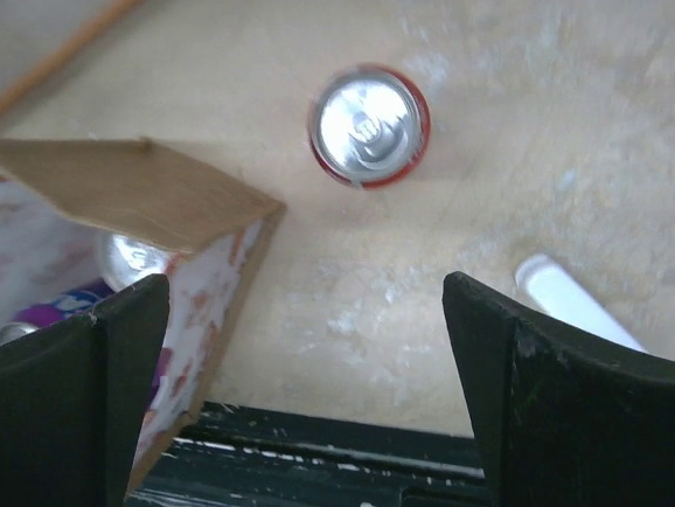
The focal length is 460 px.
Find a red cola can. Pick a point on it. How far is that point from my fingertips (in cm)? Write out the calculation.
Where the fingertips would meet: pixel (305, 281), depth ≈ 15.0 cm
Red cola can: pixel (369, 120), depth ≈ 23.0 cm
Forward = object depth - fingertip depth = 23.0 - 15.0 = 8.0 cm
Right of the fingertips ≈ 3.1 cm
Down from the fingertips ≈ -7.2 cm
Total distance = sqrt(forward^2 + right^2 + down^2) = sqrt(8.0^2 + 3.1^2 + (-7.2)^2) = 11.2 cm
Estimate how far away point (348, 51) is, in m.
0.336
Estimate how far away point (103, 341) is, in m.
0.101
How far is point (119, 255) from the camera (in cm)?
27.2
